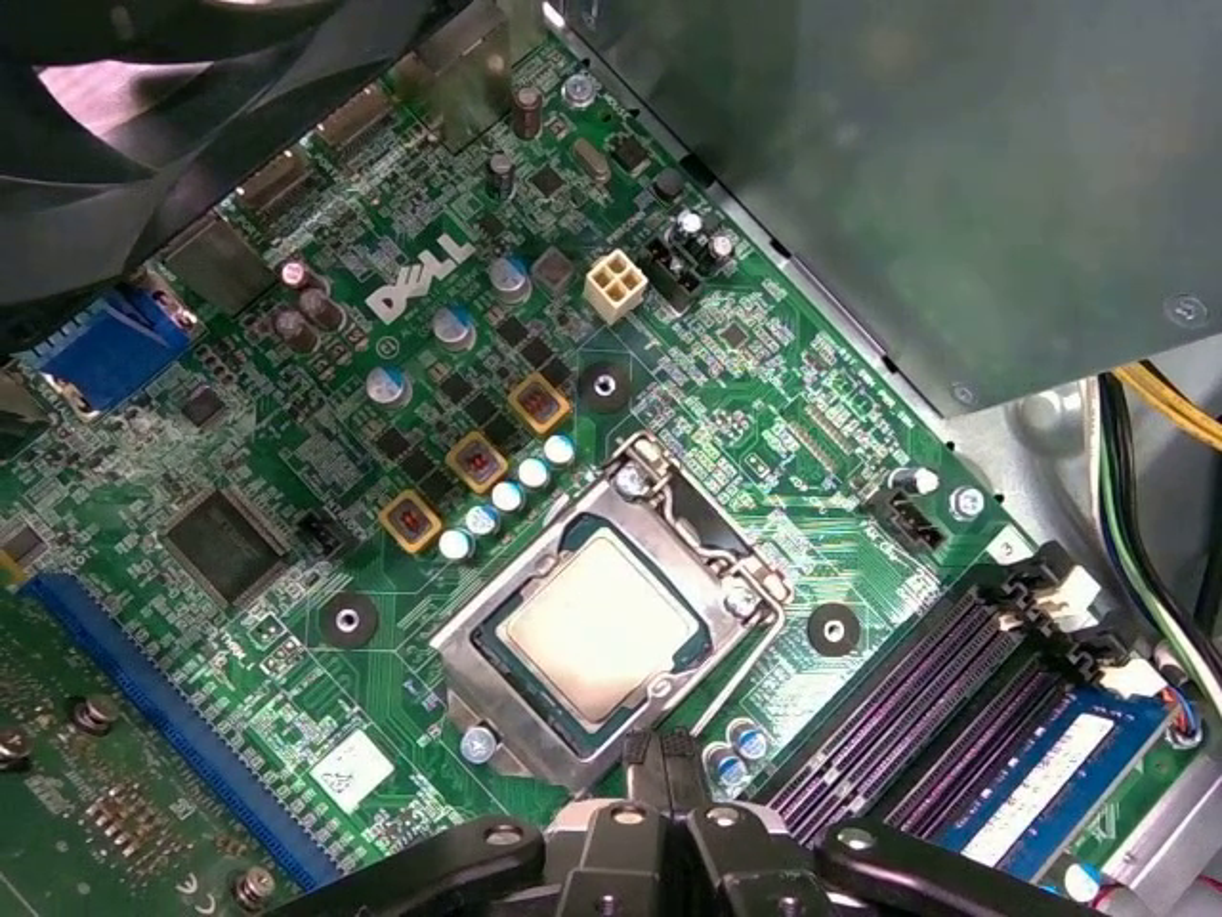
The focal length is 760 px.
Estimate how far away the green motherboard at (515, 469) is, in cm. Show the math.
Actual span ≈ 16.1 cm
Endpoints: (218, 732), (765, 249)
Span in pixels = √((765 - 218)² + (732 - 249)²) = 730 px
Distance = focal length × actual span / span in pixels = 760 × 16.1 / 730 = 16.8 cm
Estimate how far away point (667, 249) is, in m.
0.165
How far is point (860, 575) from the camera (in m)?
0.172
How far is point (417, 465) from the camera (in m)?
0.165
